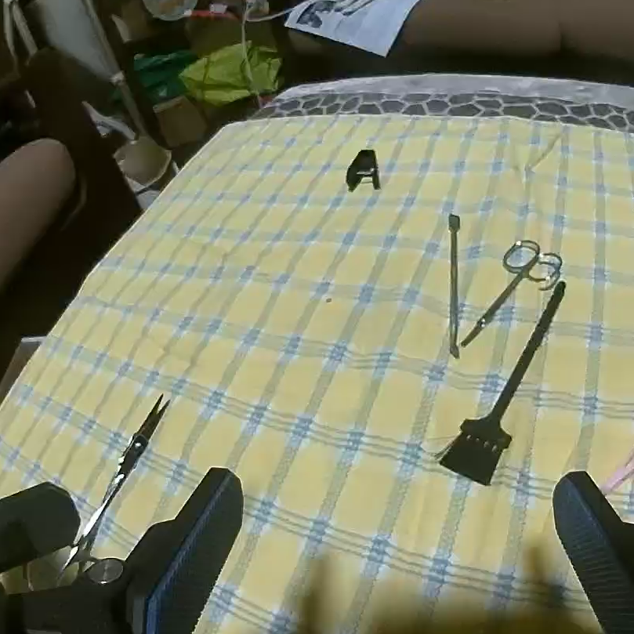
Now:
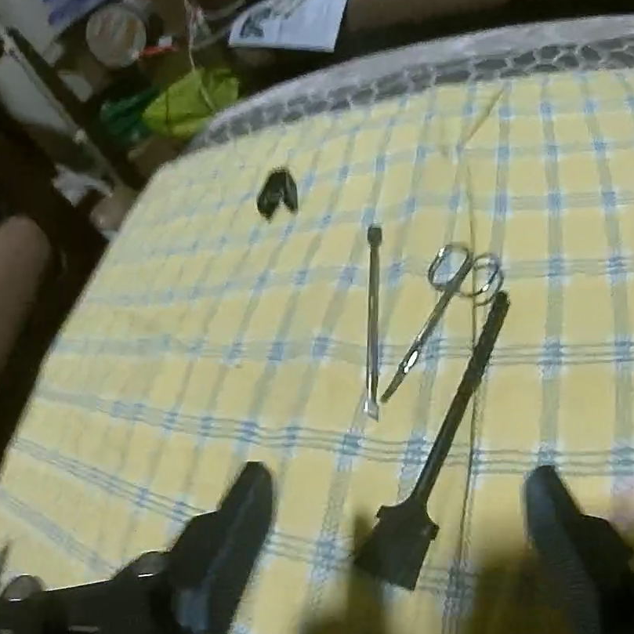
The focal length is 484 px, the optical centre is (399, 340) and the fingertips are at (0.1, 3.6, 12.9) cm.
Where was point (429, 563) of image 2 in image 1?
[502, 464]
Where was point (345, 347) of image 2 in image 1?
[431, 301]
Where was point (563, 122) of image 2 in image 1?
[610, 169]
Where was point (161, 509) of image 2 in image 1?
[235, 412]
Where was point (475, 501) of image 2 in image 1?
[536, 426]
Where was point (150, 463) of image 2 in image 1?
[225, 371]
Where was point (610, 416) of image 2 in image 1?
out of view
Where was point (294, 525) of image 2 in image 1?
[384, 429]
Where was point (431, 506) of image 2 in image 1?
[504, 423]
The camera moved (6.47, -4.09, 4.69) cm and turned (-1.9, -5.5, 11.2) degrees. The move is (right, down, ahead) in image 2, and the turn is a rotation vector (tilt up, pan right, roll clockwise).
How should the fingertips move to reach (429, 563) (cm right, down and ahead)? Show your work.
Same point in image 1: (502, 464)
Lens distortion: large, but it has little effect on this depth
Without the rotation = (502, 464) rotated by (1.9, 5.5, -11.2) degrees = (572, 423)
Disparity in x = 572 − 429 = 143 px
Pixels from centre = 572 − 399 = 173 px
Depth = (focal length × move right − pixels from centre × move ahead) / disparity = (484 × 6.47 − 173 × 4.69) / 143 = (3131.48 − 811.37) / 143 = 2320.11 / 143 = 16.2 cm
Right of the camera ≈ 1.1 cm
Down from the camera ≈ 8.1 cm
Offset = (right, down, depth) − fingertips = (1.1, 8.1, 16.2) − (0.1, 3.6, 12.9) = (1.0, 4.5, 3.3) cm
If I closed now, would that point be between the fingertips? no
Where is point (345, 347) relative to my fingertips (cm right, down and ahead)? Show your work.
Same point in image 1: (431, 301)
Lens distortion: small
Without the rotation = (431, 301) rotated by (1.9, 5.5, -11.2) degrees = (468, 274)
Disparity in x = 468 − 345 = 123 px
Pixels from centre = 468 − 399 = 69 px
Depth = (focal length × move right − pixels from centre × move ahead) / disparity = (484 × 6.47 − 69 × 4.69) / 123 = (3131.48 − 323.61) / 123 = 2807.87 / 123 = 22.8 cm
Right of the camera = (x − centre x) × depth / focal length = (345 − 399) × 22.8 / 484 = -2.5 cm
Down from the camera = (y − centre y) × depth / focal length = (347 − 340) × 22.8 / 484 = 0.3 cm
Offset = (right, down, depth) − fingertips = (-2.5, 0.3, 22.8) − (0.1, 3.6, 12.9) = (-2.6, -3.3, 9.9) cm
If I closed now, would that point be between the fingertips? no
